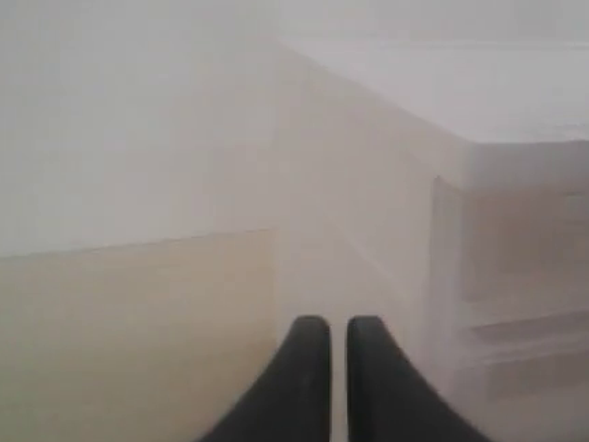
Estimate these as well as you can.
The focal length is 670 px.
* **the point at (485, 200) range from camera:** 24.5 cm
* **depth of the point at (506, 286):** 27.1 cm
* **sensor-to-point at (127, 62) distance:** 61.0 cm
